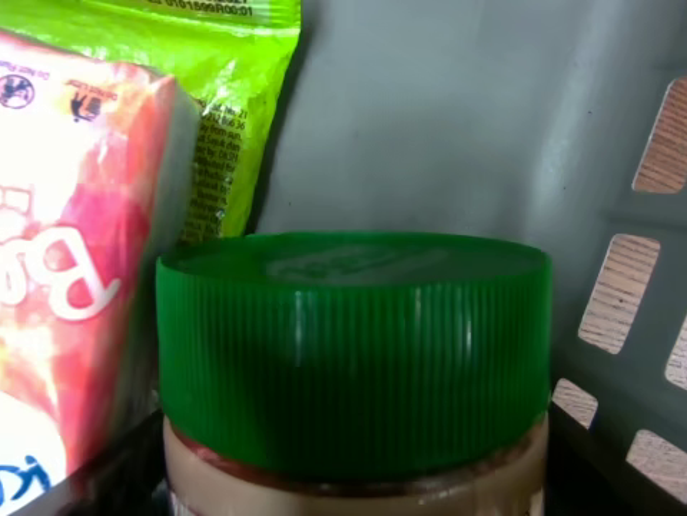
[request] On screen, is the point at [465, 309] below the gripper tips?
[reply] no
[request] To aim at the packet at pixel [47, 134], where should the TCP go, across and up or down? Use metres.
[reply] 0.046 left, 0.059 up
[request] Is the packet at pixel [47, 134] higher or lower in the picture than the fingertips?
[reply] higher
